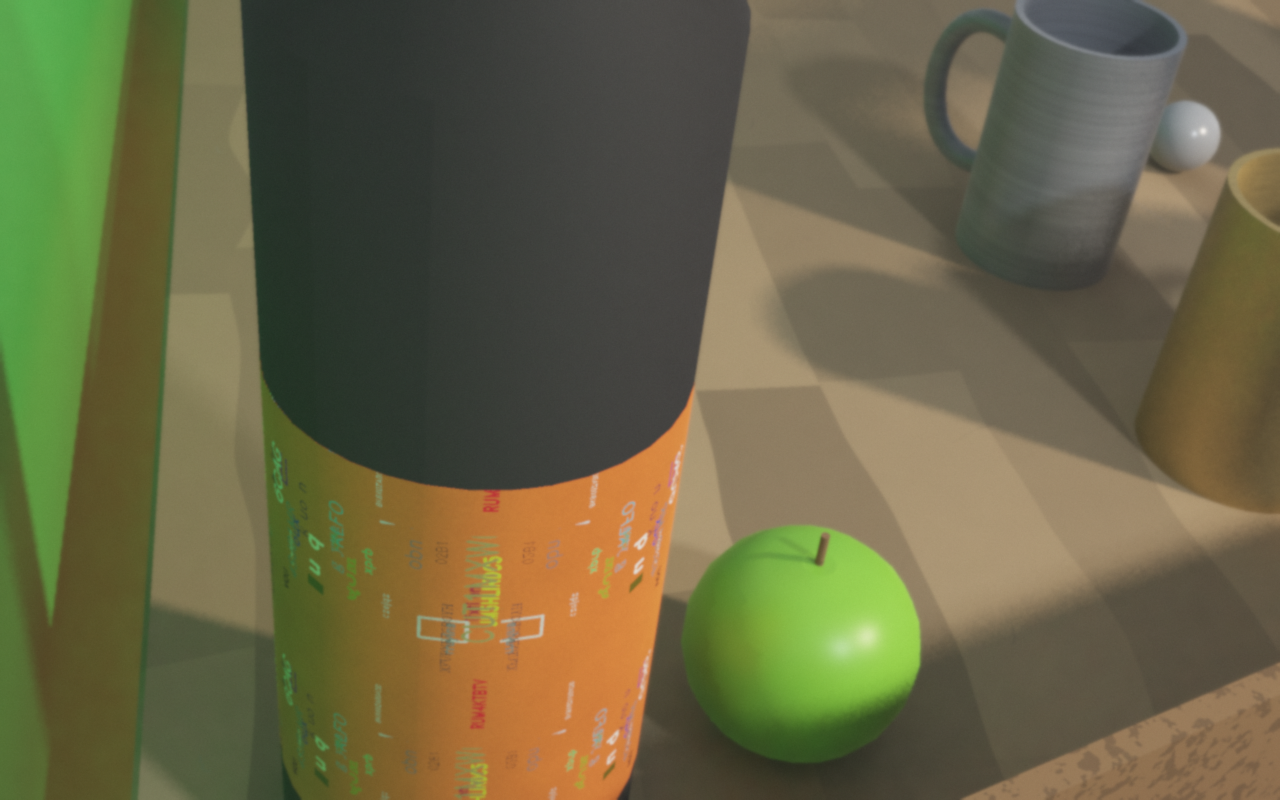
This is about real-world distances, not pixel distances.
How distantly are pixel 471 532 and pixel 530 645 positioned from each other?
3.4 centimetres

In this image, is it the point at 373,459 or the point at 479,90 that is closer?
the point at 479,90

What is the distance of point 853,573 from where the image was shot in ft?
1.37

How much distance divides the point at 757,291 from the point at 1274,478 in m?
0.20

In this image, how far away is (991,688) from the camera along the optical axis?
1.551 ft

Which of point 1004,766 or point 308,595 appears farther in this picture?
point 1004,766

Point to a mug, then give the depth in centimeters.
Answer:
[1056,133], 61.3 centimeters

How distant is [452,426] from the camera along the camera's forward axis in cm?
27.7

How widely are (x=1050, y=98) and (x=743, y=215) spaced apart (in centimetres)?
13.8

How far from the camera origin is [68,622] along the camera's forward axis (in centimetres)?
52.0

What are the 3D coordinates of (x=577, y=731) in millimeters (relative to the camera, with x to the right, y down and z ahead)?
(-14, 72, 340)

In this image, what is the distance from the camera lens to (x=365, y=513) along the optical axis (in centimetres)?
29.4

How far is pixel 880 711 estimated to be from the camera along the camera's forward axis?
415 mm

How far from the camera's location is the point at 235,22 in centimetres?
77.1

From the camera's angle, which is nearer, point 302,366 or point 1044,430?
point 302,366

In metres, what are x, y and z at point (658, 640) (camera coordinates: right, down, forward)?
(0.006, 0.072, 0.474)

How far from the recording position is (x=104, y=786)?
596 mm

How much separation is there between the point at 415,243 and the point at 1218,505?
38.8 cm
